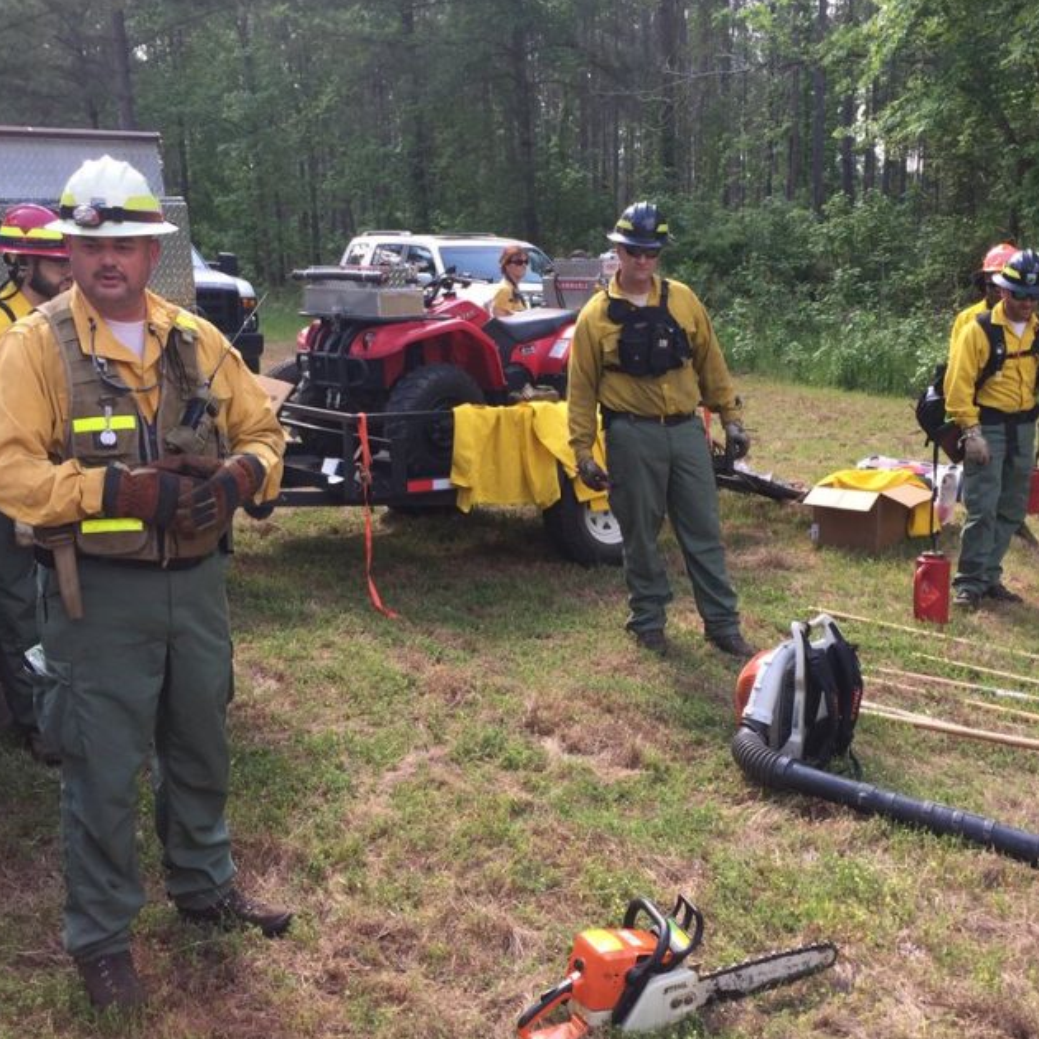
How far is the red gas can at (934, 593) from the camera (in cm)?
634.4
